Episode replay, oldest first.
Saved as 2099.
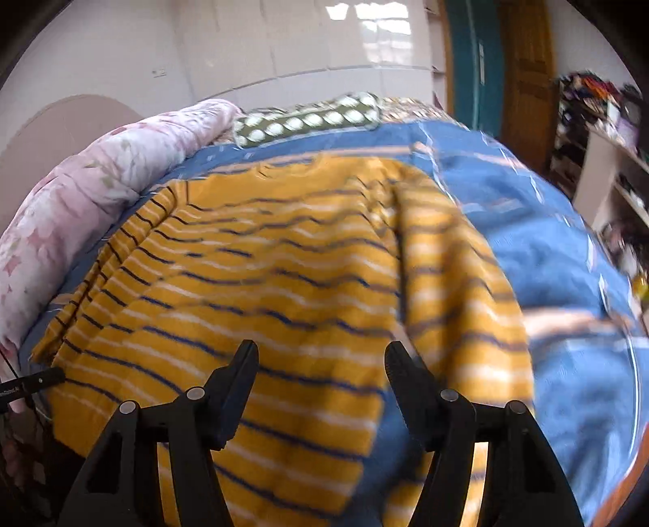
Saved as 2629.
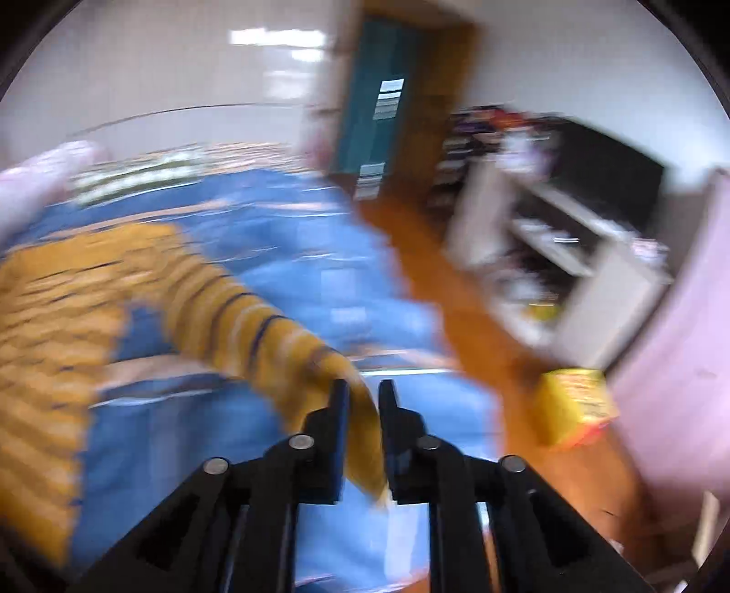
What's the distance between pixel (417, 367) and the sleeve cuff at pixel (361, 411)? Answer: 6.0 inches
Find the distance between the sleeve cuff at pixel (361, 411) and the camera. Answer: 4.3 inches
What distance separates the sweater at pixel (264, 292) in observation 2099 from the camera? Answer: 8.1 inches
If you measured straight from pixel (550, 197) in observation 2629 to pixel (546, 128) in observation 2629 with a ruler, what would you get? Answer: 28.3 inches
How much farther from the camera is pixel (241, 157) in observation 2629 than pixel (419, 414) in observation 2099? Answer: 30.7 inches
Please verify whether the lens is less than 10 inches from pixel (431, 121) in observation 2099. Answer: No
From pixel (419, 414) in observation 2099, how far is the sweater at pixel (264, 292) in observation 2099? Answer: 6.4 inches
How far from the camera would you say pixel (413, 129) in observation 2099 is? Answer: 19.4 inches
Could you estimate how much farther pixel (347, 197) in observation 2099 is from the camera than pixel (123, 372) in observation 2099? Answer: 4.3 inches
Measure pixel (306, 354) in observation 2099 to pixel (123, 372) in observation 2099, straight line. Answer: 6.8 inches
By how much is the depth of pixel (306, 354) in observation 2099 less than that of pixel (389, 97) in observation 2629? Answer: 93.5 inches
